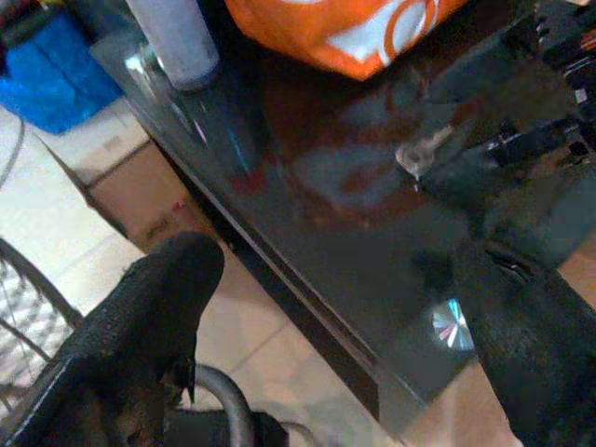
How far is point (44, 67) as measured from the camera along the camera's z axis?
1.126 metres

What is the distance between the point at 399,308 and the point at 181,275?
0.567ft

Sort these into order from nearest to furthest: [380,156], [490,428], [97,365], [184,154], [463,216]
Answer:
[97,365] < [463,216] < [380,156] < [184,154] < [490,428]

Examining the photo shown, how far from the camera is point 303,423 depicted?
0.729 meters

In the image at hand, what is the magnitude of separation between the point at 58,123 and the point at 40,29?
0.956 feet

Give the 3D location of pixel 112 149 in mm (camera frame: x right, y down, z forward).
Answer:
(-441, -176, 876)

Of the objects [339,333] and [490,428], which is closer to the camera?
[339,333]

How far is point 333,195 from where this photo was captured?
27.8 cm

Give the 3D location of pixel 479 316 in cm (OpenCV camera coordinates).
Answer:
(3.9, 2.0, 8.3)

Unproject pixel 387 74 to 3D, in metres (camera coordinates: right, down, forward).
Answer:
(0.075, -0.131, 0.328)

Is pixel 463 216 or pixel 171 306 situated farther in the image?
pixel 463 216

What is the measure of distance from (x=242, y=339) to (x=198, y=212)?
0.296m

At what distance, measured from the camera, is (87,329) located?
2.42 inches

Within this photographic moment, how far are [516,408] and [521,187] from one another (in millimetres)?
213

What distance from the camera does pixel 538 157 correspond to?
21.6 cm

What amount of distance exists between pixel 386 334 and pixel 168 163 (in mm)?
674

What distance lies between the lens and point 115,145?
0.881m

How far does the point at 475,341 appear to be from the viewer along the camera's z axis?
0.279 feet

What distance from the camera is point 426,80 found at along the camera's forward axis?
315mm

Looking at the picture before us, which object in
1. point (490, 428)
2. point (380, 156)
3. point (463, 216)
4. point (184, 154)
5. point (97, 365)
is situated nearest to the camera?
point (97, 365)

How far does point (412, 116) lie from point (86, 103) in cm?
128.9

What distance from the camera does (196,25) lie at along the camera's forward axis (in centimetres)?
34.3
